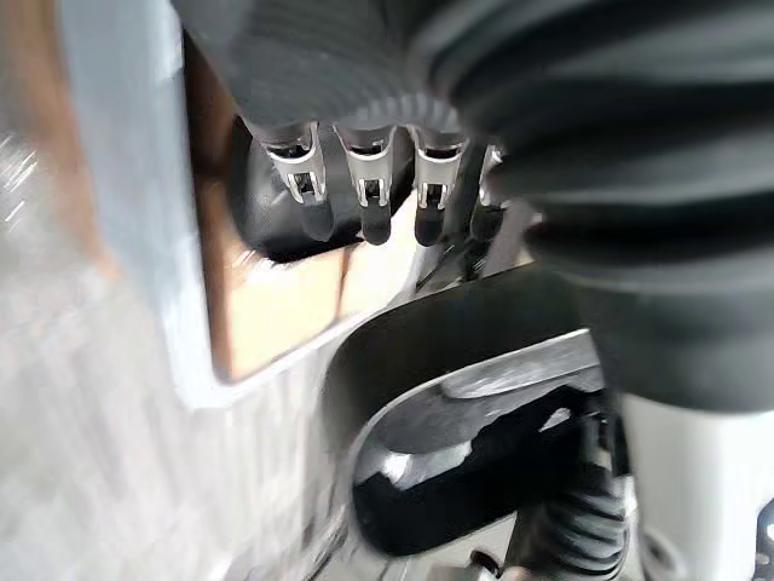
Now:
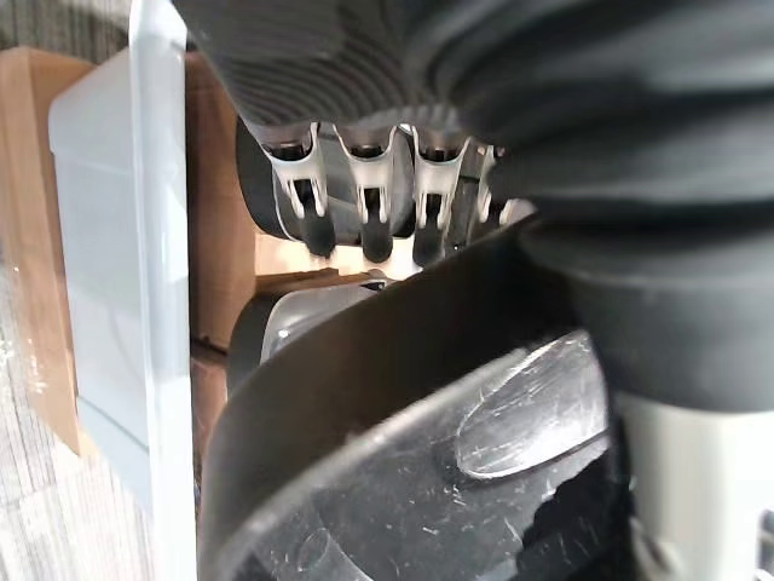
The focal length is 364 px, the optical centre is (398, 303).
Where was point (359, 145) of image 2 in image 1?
on the gripper
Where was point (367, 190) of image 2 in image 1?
on the gripper
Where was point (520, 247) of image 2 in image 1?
on the gripper
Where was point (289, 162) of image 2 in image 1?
on the gripper
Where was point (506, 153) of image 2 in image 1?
on the gripper
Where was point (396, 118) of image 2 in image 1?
on the gripper
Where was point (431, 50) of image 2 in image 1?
on the gripper
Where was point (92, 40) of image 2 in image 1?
out of view
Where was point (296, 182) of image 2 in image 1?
on the gripper
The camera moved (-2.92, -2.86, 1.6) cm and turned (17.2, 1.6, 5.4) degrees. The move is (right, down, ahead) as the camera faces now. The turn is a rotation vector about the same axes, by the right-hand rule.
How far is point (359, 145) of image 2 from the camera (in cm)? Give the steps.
Match in image 1: it moves with the camera, so can't triangulate
Depth ≈ 12.8 cm
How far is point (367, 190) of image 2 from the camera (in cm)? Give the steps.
Match in image 1: it moves with the camera, so can't triangulate
Depth ≈ 15.3 cm
